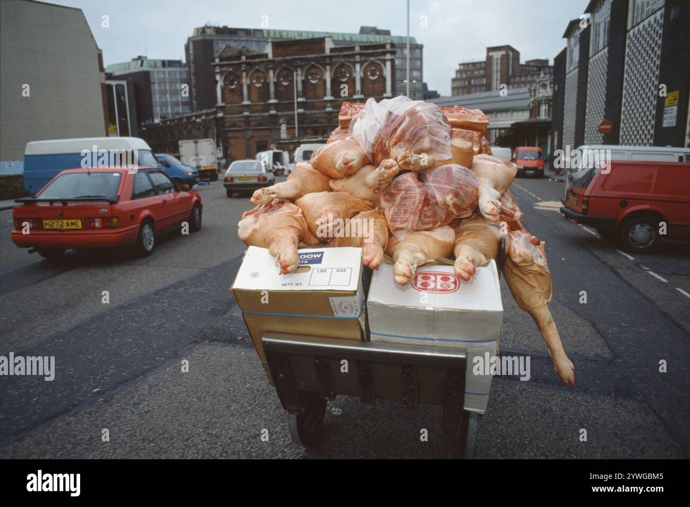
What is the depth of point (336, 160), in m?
3.023
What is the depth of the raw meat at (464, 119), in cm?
328.3
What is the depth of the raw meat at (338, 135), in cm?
339.1
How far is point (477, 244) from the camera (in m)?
2.533
